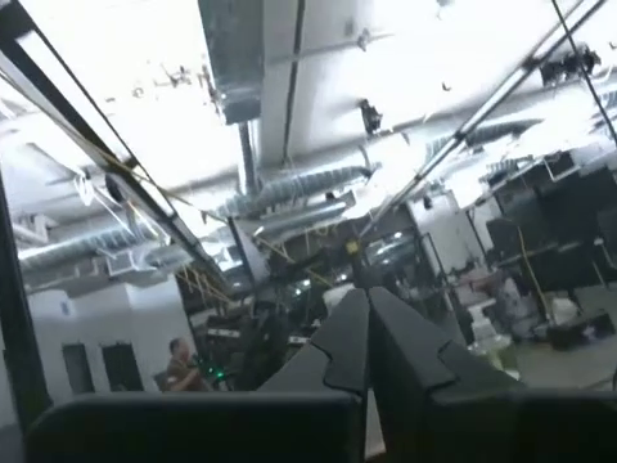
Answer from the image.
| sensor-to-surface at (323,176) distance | 15 feet |
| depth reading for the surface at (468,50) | 11 feet |
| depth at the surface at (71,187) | 12 feet |
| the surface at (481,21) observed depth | 10 feet |
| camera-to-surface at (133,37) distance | 8 feet |
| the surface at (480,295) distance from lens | 16 feet |
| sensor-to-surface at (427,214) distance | 17 feet |
